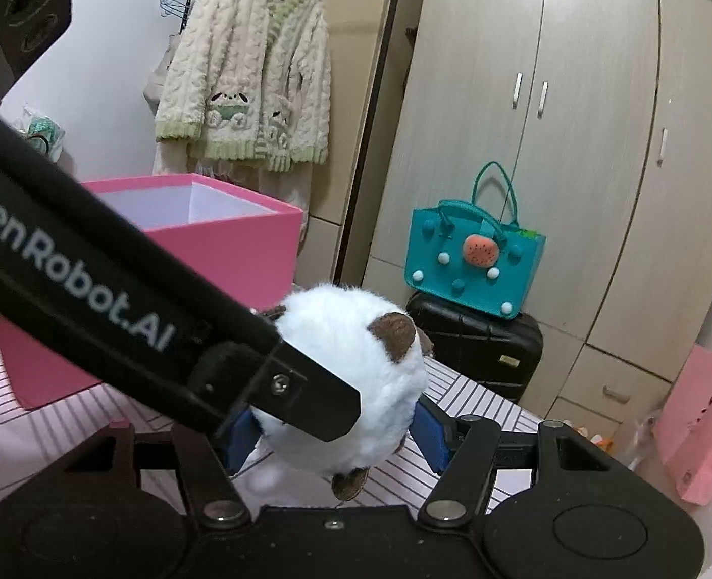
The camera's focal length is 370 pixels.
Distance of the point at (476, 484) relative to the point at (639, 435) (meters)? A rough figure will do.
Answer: 1.11
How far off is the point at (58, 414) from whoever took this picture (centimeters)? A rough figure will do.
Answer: 18
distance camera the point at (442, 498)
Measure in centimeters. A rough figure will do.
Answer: 6
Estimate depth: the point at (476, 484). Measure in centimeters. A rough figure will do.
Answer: 6
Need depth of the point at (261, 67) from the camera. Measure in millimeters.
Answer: 918
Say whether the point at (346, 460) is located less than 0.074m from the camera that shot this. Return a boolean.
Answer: false
